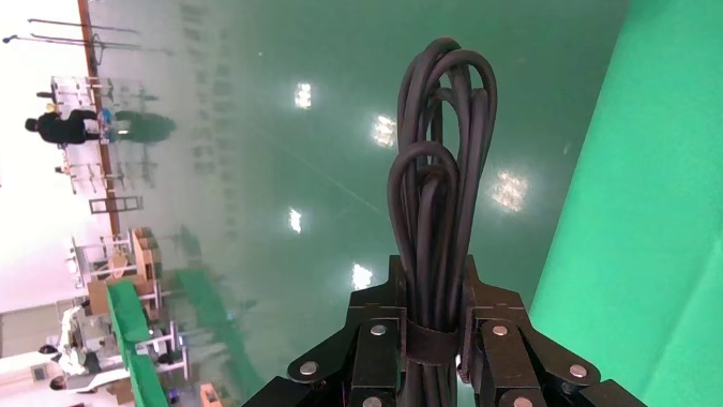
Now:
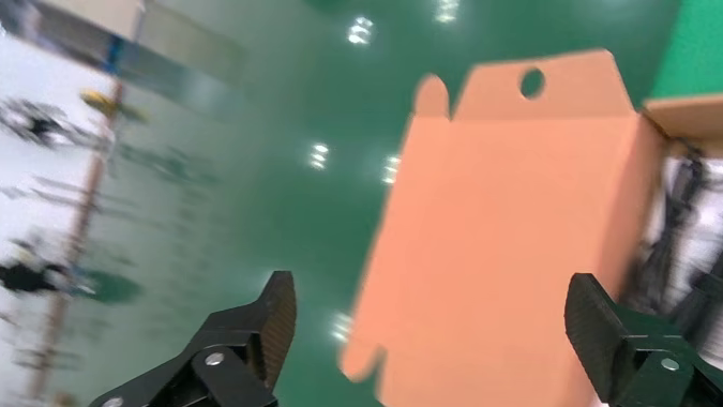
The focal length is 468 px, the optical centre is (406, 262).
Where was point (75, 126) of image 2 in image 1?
out of view
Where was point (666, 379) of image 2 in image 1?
on the gripper
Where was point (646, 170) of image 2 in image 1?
out of view
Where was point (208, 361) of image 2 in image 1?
on the gripper
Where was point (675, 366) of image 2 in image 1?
on the gripper
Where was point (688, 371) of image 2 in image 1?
on the gripper
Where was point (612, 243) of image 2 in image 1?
out of view
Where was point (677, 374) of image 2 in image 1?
on the gripper
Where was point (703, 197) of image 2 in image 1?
out of view
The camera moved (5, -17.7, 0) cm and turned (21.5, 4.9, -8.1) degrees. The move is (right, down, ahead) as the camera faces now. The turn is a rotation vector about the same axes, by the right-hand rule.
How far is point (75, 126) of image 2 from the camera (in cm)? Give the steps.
In image 1: out of view, so can't triangulate
Depth by eye ≈ 324.0 cm
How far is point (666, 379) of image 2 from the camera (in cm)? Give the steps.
In image 1: it moves with the camera, so can't triangulate
Depth by eye ≈ 10.2 cm
